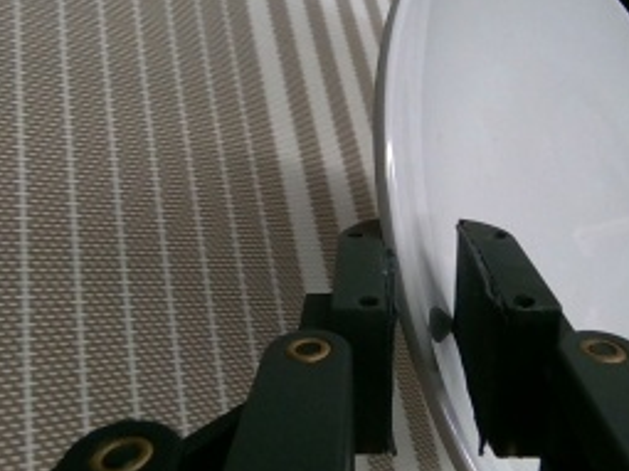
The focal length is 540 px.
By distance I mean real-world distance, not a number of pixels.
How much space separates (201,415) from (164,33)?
0.142 m

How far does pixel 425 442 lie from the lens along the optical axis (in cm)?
20.4

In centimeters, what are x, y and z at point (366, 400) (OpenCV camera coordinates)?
(0.8, 2.4, 7.9)

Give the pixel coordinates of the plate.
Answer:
(543, 176)

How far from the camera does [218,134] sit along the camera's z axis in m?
0.207

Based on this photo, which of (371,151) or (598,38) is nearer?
(598,38)

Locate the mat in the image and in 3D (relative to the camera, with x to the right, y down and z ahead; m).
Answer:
[102, 163], at (-0.066, -0.023, 0.178)

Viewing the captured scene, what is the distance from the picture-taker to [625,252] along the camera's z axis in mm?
189

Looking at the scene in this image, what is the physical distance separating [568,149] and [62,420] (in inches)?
7.07

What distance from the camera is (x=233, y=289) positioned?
18.5 centimetres

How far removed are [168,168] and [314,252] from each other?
61 millimetres

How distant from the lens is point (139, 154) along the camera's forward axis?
0.186 meters

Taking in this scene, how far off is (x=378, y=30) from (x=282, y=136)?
115 mm

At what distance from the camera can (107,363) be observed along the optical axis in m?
0.155

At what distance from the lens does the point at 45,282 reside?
0.155m

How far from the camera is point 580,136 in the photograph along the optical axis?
189 millimetres

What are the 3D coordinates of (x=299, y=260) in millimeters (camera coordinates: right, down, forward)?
(-5, 9, 205)

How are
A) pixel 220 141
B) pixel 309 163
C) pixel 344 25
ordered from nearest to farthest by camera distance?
pixel 220 141
pixel 309 163
pixel 344 25

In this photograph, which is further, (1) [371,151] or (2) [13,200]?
(1) [371,151]
